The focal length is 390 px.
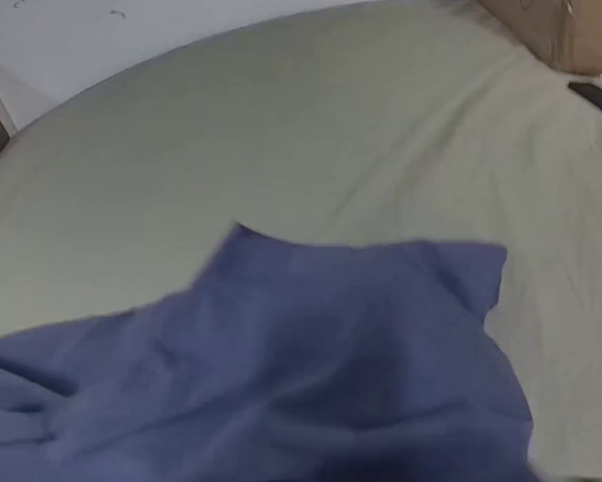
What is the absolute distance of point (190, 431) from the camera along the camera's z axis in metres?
0.198

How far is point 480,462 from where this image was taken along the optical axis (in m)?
0.142

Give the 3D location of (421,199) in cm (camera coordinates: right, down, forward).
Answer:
(7.7, -2.9, 24.7)

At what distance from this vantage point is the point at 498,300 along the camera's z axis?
0.581ft

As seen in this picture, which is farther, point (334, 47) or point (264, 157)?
point (334, 47)

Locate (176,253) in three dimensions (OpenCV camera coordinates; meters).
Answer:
(-0.090, 0.006, 0.279)

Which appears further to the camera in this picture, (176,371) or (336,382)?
(176,371)

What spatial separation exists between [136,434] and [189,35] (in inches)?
42.13

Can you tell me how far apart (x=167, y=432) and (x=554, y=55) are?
0.545m

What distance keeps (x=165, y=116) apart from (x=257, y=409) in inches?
17.56

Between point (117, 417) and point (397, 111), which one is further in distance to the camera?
point (397, 111)

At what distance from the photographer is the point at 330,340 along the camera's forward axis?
205mm

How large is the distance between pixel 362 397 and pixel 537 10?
544 millimetres

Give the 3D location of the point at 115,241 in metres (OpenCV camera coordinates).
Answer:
(-0.159, -0.005, 0.321)

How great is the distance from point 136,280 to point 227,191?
0.098m

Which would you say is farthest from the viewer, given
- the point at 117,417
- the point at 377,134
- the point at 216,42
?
the point at 216,42

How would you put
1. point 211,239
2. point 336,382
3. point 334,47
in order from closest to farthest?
point 336,382 < point 211,239 < point 334,47

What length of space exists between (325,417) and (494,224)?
149 mm

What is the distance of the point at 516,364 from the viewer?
151mm

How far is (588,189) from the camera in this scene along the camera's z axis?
21.8 cm

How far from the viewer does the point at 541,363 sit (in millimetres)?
147

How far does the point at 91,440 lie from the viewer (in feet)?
0.691

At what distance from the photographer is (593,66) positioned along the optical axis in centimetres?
36.6
